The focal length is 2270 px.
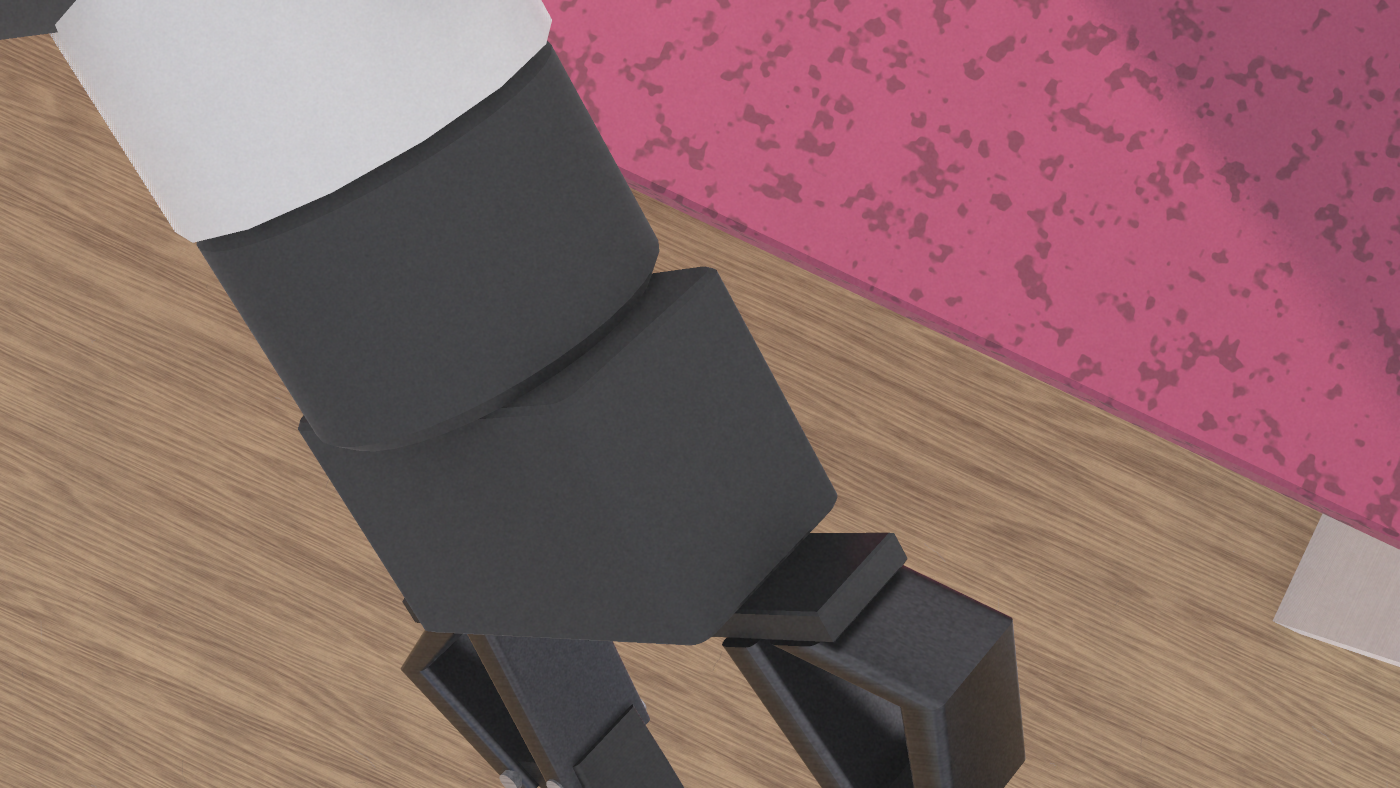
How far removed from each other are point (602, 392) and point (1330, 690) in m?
1.280

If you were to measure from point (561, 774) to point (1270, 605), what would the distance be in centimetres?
117.6

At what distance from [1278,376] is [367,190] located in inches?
16.35

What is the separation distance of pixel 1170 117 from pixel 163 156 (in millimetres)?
414

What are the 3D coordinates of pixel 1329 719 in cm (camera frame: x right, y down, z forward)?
(42.4, 21.9, 152.7)

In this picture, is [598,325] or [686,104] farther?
[686,104]

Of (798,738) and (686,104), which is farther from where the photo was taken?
(686,104)

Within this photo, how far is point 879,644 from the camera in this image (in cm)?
35.0

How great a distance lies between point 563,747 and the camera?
1.405 ft

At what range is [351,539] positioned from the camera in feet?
5.018

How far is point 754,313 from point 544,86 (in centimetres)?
118.4

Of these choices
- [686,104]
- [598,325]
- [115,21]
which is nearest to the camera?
[115,21]

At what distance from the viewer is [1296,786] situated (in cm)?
152.6

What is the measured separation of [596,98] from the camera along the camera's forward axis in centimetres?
68.5

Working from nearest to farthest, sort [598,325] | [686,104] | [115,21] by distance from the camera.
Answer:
[115,21], [598,325], [686,104]

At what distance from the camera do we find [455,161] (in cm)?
33.6

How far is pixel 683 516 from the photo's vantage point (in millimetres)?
352

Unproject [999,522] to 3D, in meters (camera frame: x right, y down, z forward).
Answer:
(0.202, 0.087, 1.530)

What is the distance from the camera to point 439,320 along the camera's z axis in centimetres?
34.1

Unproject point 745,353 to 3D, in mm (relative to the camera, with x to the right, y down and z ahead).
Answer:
(7, -6, 362)

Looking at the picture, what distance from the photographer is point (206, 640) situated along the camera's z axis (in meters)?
1.528

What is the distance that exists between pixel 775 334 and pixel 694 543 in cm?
118.2
